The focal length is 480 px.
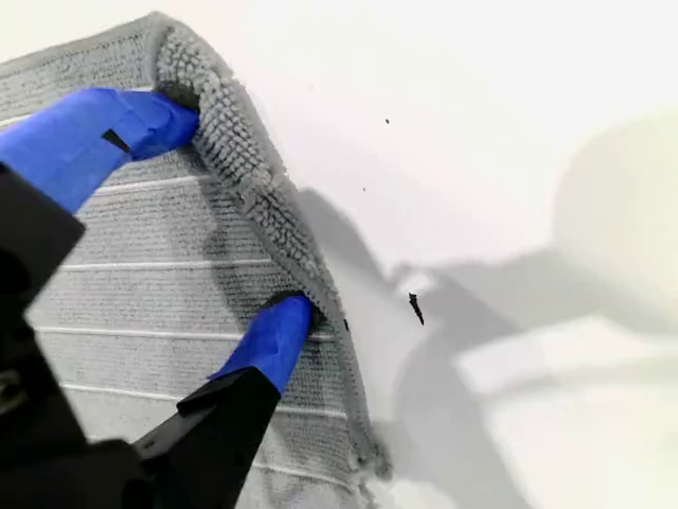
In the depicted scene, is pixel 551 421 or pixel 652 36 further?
pixel 551 421

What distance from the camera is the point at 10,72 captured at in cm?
14.7

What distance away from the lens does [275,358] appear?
0.114 meters

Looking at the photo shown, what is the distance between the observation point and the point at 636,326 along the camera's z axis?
0.113 meters

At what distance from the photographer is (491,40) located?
103 mm

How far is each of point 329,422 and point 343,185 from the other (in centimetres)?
7.5

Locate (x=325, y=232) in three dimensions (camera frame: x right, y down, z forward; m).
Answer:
(-0.005, -0.006, 0.134)

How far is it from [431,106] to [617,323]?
2.67 inches

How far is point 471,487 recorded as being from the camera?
0.486ft

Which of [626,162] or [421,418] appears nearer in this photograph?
[626,162]

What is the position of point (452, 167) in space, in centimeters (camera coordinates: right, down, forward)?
(2.7, -2.1, 11.6)

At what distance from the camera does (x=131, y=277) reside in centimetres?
16.1

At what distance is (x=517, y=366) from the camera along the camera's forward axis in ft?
0.423

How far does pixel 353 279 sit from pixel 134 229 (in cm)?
7.3

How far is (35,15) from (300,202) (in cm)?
9.8

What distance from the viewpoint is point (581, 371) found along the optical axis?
12.2 cm

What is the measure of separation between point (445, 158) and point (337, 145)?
0.028 metres

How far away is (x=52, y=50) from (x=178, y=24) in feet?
0.149

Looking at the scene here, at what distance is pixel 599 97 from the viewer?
0.326 feet

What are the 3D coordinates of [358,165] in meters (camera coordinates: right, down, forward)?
(0.004, -0.023, 0.125)
